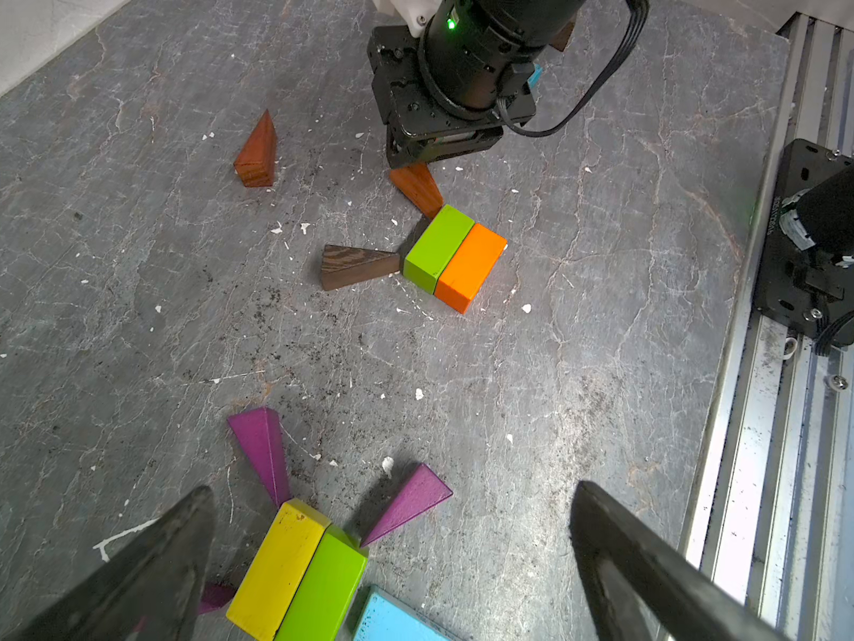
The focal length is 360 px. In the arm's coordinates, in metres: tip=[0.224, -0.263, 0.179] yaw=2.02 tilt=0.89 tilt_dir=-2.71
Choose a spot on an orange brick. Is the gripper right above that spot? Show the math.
Orange brick: at (471, 266)
Spot straight below the gripper: (392, 489)
Gap right in the image ≈ 0.061 m
Gap up in the image ≈ 0.146 m
Image right, in the arm's axes = (cos(yaw), sin(yaw)) = (cos(2.02), sin(2.02)) = (-0.434, 0.901)
Image up, in the arm's axes = (-sin(yaw), cos(yaw)) = (-0.901, -0.434)
Move = gap right × image right + gap up × image up = 0.061 × (-0.434, 0.901) + 0.146 × (-0.901, -0.434) = (-0.158, -0.008) m
Target = tip + move = (0.224, -0.263) + (-0.158, -0.008) = (0.066, -0.271) m
Distance to move = √((-0.158)² + (-0.008)²) = 0.158 m
Lined up (within 0.02 m)? 0.158 ≥ 0.02, so no
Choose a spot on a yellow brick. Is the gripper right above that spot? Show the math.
Yellow brick: at (280, 565)
Spot straight below the gripper: (392, 489)
Gap right in the image ≈ -0.065 m
Gap up in the image ≈ -0.035 m
Image right, in the arm's axes = (cos(yaw), sin(yaw)) = (cos(2.02), sin(2.02)) = (-0.434, 0.901)
Image up, in the arm's axes = (-sin(yaw), cos(yaw)) = (-0.901, -0.434)
Move = gap right × image right + gap up × image up = -0.065 × (-0.434, 0.901) + (-0.035) × (-0.901, -0.434) = (0.060, -0.043) m
Target = tip + move = (0.224, -0.263) + (0.060, -0.043) = (0.284, -0.306) m
Distance to move = √(0.060² + (-0.043)²) = 0.074 m
Lined up (within 0.02 m)? 0.074 ≥ 0.02, so no
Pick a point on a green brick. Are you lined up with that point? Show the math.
Green brick: at (326, 588)
Spot straight below the gripper: (392, 489)
Gap right in the image ≈ -0.038 m
Gap up in the image ≈ -0.046 m
Image right, in the arm's axes = (cos(yaw), sin(yaw)) = (cos(2.02), sin(2.02)) = (-0.434, 0.901)
Image up, in the arm's axes = (-sin(yaw), cos(yaw)) = (-0.901, -0.434)
Move = gap right × image right + gap up × image up = -0.038 × (-0.434, 0.901) + (-0.046) × (-0.901, -0.434) = (0.058, -0.014) m
Target = tip + move = (0.224, -0.263) + (0.058, -0.014) = (0.282, -0.277) m
Distance to move = √(0.058² + (-0.014)²) = 0.060 m
Lined up (within 0.02 m)? 0.060 ≥ 0.02, so no
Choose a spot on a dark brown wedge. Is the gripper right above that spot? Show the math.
Dark brown wedge: at (356, 266)
Spot straight below the gripper: (392, 489)
Gap right in the image ≈ -0.027 m
Gap up in the image ≈ 0.146 m
Image right, in the arm's axes = (cos(yaw), sin(yaw)) = (cos(2.02), sin(2.02)) = (-0.434, 0.901)
Image up, in the arm's axes = (-sin(yaw), cos(yaw)) = (-0.901, -0.434)
Move = gap right × image right + gap up × image up = -0.027 × (-0.434, 0.901) + 0.146 × (-0.901, -0.434) = (-0.120, -0.088) m
Target = tip + move = (0.224, -0.263) + (-0.120, -0.088) = (0.104, -0.351) m
Distance to move = √((-0.120)² + (-0.088)²) = 0.149 m
Lined up (within 0.02 m)? 0.149 ≥ 0.02, so no
